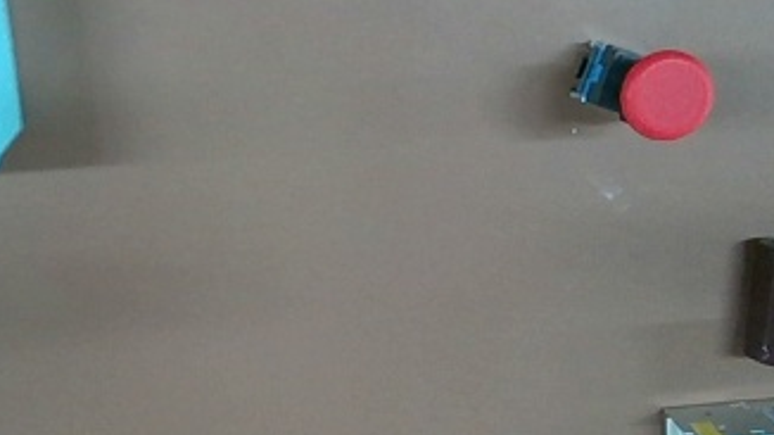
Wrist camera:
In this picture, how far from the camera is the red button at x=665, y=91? 15.2 in
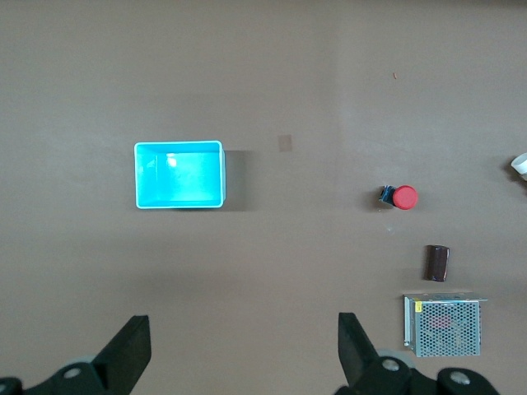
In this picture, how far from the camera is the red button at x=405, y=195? 19.7 in
